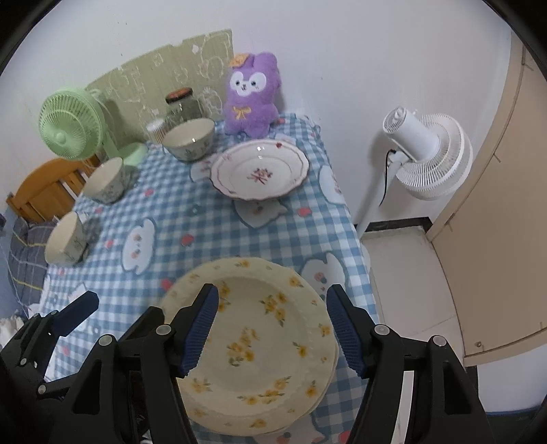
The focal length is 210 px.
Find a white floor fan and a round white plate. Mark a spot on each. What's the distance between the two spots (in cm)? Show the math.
White floor fan: at (431, 161), depth: about 42.5 cm
Round white plate: at (266, 168), depth: about 39.1 cm
Offset across the image: about 45.1 cm
Depth offset = 42.5 - 39.1 = 3.4 cm
Total distance = sqrt(offset across the image^2 + depth offset^2) = sqrt(45.1^2 + 3.4^2) = 45.2 cm
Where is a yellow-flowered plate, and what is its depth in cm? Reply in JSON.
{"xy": [270, 352], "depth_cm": 21.0}
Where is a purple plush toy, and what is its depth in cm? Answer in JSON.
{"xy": [253, 80], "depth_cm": 38.0}
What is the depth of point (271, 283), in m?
0.233
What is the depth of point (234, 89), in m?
0.399
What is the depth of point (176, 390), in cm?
4.8
